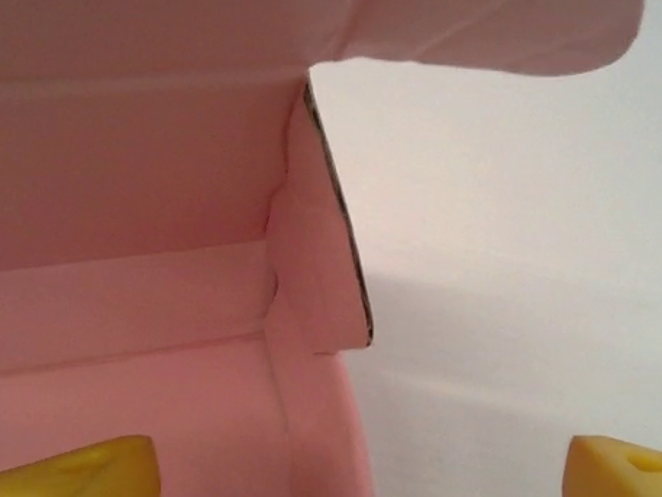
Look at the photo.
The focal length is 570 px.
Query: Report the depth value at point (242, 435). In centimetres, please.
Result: It's about 16.1 cm away.
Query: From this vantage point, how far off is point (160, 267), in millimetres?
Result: 167 mm or so.
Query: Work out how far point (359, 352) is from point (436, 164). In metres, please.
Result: 0.107 m
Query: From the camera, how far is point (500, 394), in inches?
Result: Depth: 6.9 in.
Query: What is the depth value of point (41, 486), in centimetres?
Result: 7.4 cm.
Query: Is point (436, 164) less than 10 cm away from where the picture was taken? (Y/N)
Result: N
